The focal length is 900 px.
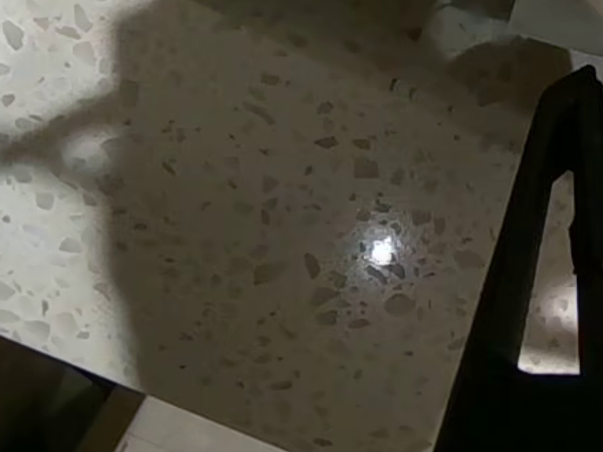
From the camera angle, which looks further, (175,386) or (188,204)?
(175,386)

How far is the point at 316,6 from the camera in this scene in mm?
155

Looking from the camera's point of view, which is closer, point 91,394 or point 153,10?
point 153,10

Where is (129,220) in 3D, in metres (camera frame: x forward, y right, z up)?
(0.186, -0.031, 0.002)

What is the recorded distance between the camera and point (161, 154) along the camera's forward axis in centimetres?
17.7

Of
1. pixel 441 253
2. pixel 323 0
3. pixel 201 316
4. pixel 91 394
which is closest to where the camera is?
pixel 323 0

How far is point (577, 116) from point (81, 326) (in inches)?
4.84

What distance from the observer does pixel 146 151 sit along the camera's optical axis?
0.582 feet

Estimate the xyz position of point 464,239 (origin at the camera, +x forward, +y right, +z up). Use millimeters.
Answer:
(173, 32, -3)

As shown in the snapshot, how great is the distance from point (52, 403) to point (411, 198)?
1.175 meters

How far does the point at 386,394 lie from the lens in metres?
0.196

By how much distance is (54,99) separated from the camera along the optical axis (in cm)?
17.6

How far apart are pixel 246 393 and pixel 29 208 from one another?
58mm

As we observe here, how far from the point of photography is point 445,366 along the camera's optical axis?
7.44 inches

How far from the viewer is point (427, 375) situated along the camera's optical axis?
0.627 ft

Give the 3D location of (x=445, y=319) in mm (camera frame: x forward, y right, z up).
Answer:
(183, 30, -19)

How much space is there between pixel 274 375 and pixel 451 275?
1.80 inches

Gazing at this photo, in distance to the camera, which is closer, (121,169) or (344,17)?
(344,17)

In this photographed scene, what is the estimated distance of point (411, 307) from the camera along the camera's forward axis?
0.183 metres

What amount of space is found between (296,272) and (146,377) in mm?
44

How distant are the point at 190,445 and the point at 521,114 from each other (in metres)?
1.228

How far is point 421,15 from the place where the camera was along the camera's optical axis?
0.498 feet

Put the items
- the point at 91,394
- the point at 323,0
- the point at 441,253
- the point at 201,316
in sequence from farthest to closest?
the point at 91,394, the point at 201,316, the point at 441,253, the point at 323,0
